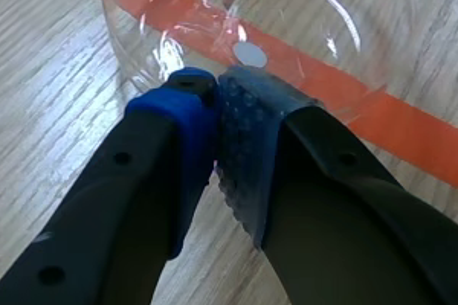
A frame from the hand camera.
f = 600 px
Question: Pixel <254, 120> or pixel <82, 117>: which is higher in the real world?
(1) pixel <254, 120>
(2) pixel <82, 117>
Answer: (1)

